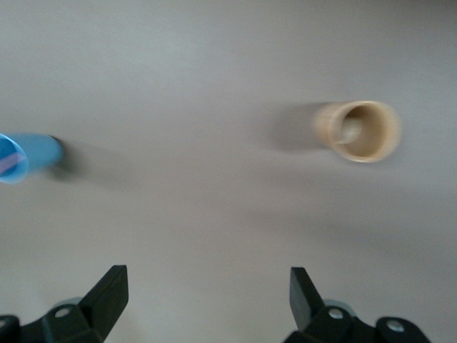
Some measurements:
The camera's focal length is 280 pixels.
Could you tell me the side and height adjustment to line the gripper up with the tan cup at (362, 130) in centimetres?
Answer: right by 23 centimetres, up by 9 centimetres
need to line up on the blue cup at (26, 153), how much each way
I need it in centimetres.
Answer: left by 32 centimetres, up by 6 centimetres
What forward distance along the gripper's axis separates the fingertips from the blue cup at (26, 153) in centimetres?
Answer: ~30 centimetres
